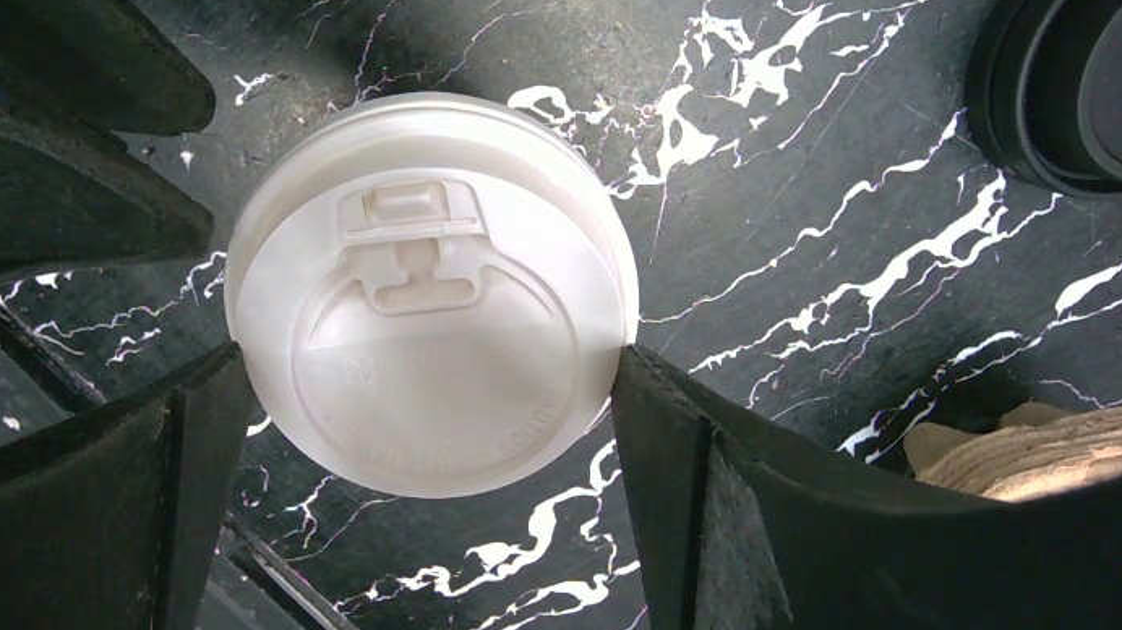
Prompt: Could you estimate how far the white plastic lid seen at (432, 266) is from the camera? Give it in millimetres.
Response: About 133 mm

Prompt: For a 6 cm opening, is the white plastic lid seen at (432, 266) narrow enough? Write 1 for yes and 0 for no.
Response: 0

